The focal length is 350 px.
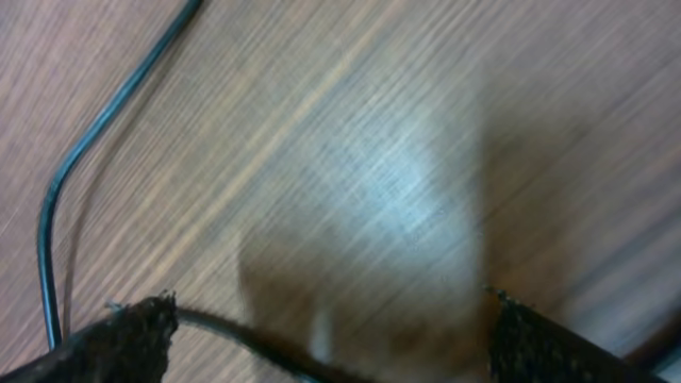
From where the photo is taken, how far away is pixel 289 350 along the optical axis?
119 millimetres

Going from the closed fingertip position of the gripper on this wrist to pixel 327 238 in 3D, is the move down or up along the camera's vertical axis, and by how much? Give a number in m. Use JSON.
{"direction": "up", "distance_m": 0.019}

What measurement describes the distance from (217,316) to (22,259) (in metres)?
0.119

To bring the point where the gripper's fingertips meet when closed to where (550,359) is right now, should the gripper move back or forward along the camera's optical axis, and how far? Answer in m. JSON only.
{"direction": "back", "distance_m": 0.023}

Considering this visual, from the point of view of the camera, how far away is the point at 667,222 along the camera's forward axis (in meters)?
0.083

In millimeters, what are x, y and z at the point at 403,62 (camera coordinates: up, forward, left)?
(39, 105, -20)

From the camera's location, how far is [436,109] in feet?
0.333

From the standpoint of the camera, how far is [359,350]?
0.364 feet

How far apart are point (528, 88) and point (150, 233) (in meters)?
0.144

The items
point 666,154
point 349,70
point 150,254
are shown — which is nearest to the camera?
point 666,154

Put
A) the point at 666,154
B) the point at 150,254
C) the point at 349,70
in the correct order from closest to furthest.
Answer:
the point at 666,154
the point at 349,70
the point at 150,254

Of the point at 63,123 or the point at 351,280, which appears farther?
the point at 63,123

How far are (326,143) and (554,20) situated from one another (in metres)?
0.072

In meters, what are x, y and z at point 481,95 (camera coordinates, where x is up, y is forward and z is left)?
(0.027, 0.097, -0.041)

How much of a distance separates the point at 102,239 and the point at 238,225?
7.2 cm

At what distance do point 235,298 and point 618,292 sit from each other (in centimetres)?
11.7

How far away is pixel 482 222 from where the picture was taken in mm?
98

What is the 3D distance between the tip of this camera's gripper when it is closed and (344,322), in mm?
20

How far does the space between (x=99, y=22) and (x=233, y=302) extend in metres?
0.134

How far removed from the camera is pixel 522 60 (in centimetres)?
9.3

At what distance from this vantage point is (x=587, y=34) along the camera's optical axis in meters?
0.088

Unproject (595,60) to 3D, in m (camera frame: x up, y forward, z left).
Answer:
(0.033, 0.088, -0.066)

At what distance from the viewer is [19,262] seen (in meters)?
0.170

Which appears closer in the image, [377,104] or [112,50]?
[377,104]

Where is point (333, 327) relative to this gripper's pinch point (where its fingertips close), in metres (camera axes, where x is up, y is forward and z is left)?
(-0.010, 0.019, 0.001)

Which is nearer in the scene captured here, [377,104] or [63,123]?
[377,104]

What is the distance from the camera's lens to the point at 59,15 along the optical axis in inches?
6.21
